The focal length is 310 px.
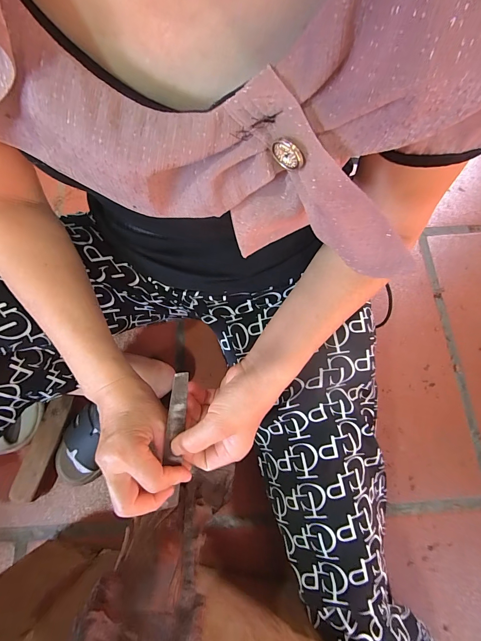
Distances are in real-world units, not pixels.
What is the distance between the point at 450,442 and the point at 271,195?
1.877 feet

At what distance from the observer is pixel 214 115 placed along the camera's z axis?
142mm

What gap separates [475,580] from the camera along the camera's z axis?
47.8cm

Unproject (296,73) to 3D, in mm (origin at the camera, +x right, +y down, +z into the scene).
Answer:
(23, -101, 127)

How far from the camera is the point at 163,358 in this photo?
0.583 metres

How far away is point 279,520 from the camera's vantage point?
1.326 ft

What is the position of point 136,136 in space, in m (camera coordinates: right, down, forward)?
(-0.049, -0.086, 0.146)

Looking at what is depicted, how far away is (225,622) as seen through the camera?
376 mm

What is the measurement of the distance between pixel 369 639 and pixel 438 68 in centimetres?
51.0

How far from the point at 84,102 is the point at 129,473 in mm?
260

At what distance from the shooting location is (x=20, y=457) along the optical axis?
532mm

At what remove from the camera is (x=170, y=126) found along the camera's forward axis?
0.475 feet

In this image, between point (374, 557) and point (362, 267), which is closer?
point (362, 267)

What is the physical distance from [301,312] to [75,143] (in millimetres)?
219

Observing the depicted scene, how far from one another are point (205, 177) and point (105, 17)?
0.243ft

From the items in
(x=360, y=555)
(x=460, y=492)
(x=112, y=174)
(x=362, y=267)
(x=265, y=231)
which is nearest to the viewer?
(x=112, y=174)

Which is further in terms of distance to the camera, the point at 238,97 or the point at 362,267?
the point at 362,267

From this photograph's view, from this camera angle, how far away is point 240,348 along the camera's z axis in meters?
0.407

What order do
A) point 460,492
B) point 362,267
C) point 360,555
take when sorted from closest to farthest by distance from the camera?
point 362,267, point 360,555, point 460,492

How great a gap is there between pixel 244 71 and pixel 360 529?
0.435 meters

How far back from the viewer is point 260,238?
21.9 centimetres

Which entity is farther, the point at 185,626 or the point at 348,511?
the point at 348,511

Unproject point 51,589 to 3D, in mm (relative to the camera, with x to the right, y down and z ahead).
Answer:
(-236, 337, 390)
